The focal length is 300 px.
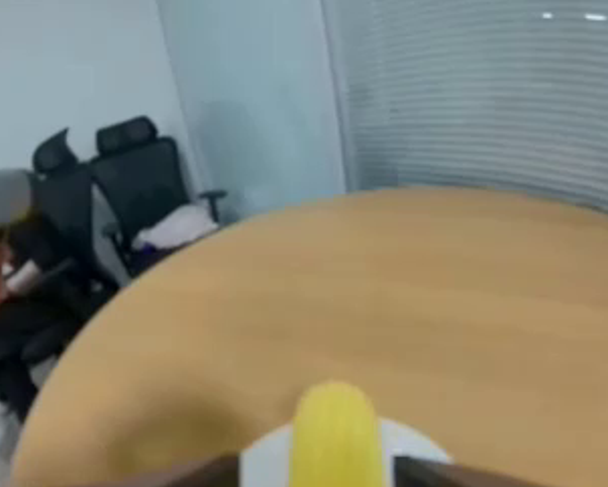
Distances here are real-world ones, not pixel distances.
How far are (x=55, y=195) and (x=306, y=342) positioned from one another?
1.51 meters

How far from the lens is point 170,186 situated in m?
1.73

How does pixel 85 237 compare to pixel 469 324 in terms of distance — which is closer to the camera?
pixel 469 324

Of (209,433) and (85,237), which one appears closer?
(209,433)

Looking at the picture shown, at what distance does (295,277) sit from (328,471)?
30.3cm

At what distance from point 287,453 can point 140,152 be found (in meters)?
1.82

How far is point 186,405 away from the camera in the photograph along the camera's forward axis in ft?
0.72

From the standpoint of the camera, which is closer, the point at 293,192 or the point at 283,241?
the point at 283,241

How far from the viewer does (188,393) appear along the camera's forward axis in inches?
9.18

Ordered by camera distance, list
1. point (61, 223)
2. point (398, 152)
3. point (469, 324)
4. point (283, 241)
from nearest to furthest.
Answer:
point (469, 324), point (283, 241), point (398, 152), point (61, 223)

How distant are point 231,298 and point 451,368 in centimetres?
26.9

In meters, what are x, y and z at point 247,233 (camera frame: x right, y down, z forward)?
(-0.113, -0.022, 0.616)

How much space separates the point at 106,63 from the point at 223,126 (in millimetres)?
834

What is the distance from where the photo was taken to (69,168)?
4.071 ft

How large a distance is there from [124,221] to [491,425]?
1.81 meters

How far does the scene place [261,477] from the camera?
147 millimetres

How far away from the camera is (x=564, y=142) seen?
55.3 cm

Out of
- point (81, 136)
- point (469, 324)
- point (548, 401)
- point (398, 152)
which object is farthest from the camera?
point (81, 136)

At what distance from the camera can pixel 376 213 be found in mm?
625

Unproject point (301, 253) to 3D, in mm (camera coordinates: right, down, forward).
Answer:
(-3, 15, 480)

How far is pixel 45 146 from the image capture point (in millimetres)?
1200

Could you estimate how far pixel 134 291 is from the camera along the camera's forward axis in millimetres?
435

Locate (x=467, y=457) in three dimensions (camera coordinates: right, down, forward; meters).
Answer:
(0.107, 0.132, 0.149)
